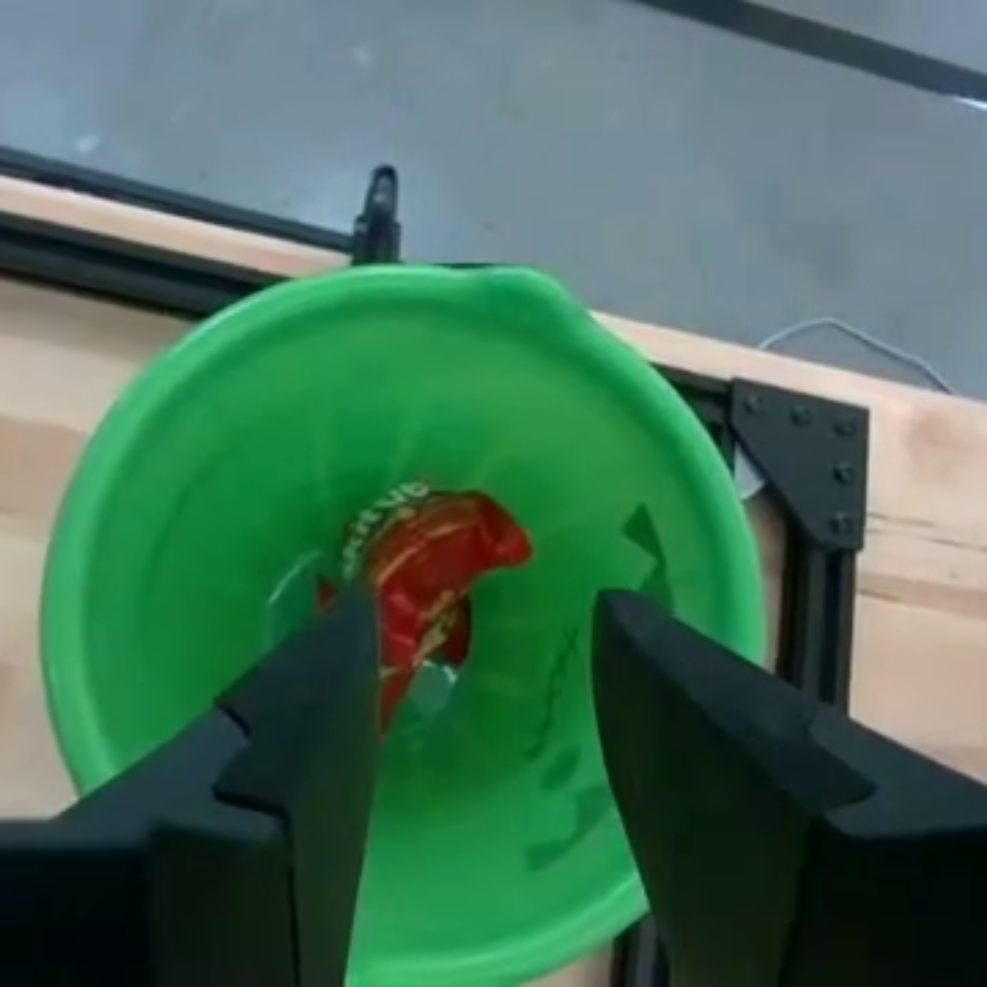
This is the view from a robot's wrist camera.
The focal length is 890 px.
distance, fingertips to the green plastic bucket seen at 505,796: 7.1 inches
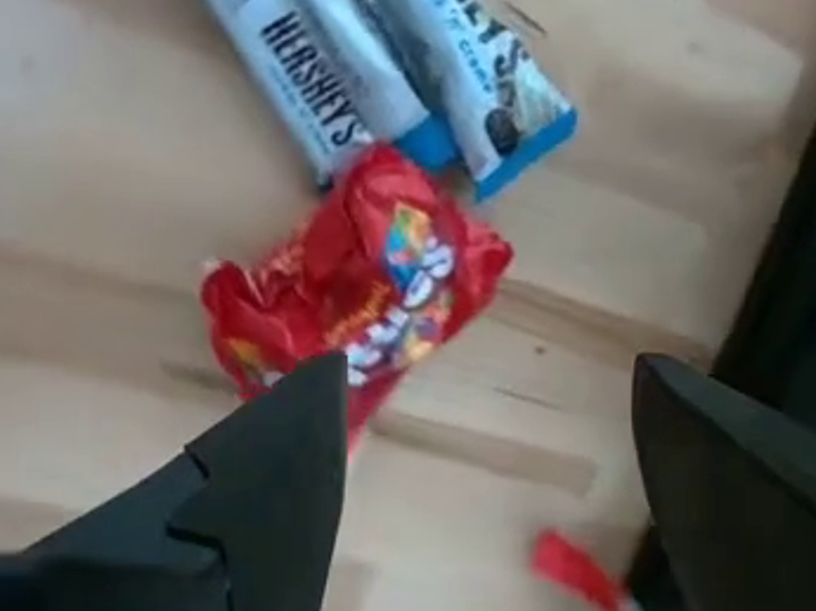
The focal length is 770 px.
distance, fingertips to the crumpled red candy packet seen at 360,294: 2.6 inches
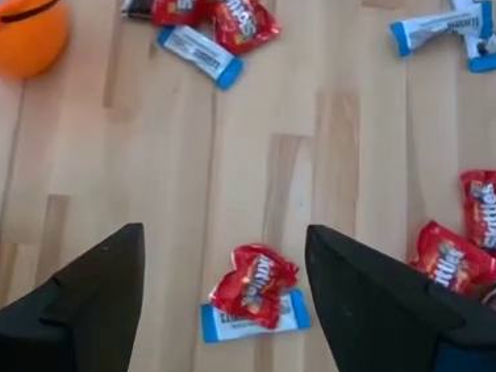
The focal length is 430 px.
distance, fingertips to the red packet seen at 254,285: 11.1 inches
